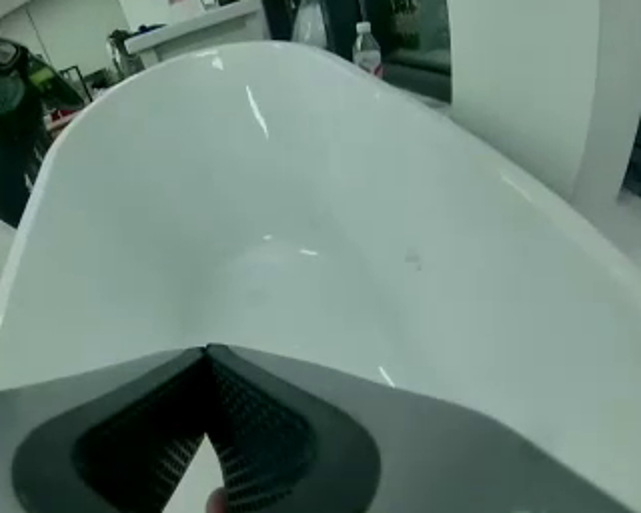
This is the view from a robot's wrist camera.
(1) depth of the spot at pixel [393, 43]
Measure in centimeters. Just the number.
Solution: 108.2
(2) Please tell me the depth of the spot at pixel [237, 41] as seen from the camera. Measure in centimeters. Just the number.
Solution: 92.9
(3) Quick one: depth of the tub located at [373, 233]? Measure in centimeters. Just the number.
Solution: 63.3
